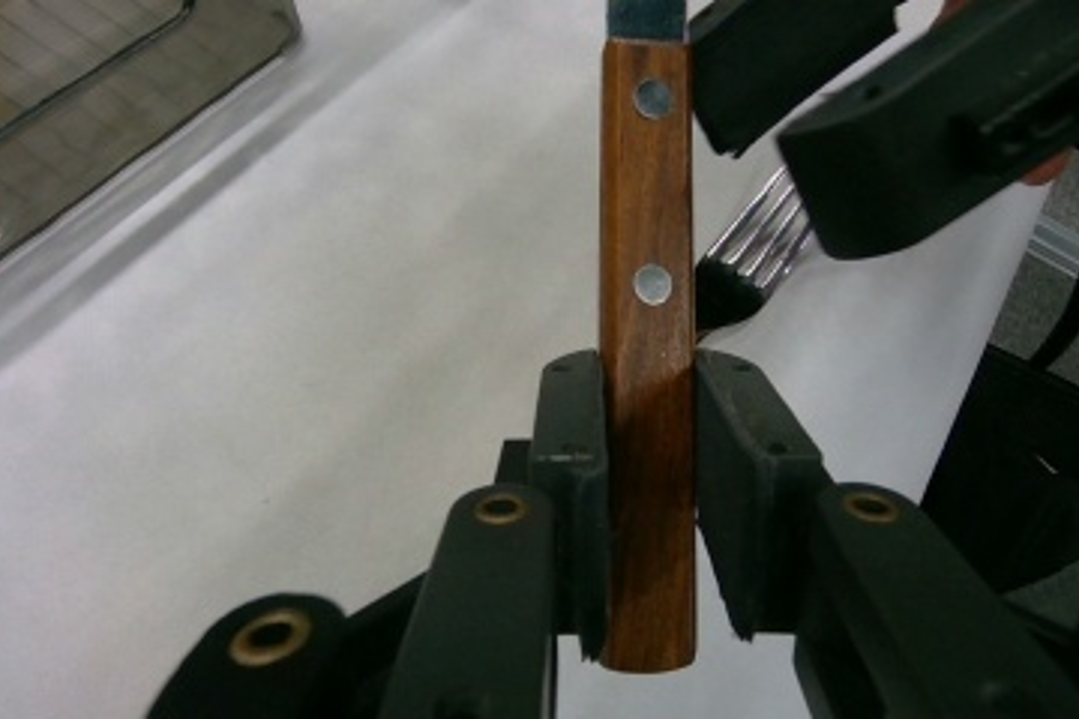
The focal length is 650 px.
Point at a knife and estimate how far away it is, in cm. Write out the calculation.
Location: (648, 346)
Endpoints: (600, 337), (693, 337)
Span in pixels = 693 − 600 = 93 px
Real span ≈ 1.3 cm
Depth = focal length × real span / span in pixels = 650 × 1.3 / 93 = 9.1 cm
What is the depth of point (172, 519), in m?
0.16
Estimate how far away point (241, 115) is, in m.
0.21
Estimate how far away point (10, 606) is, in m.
0.14
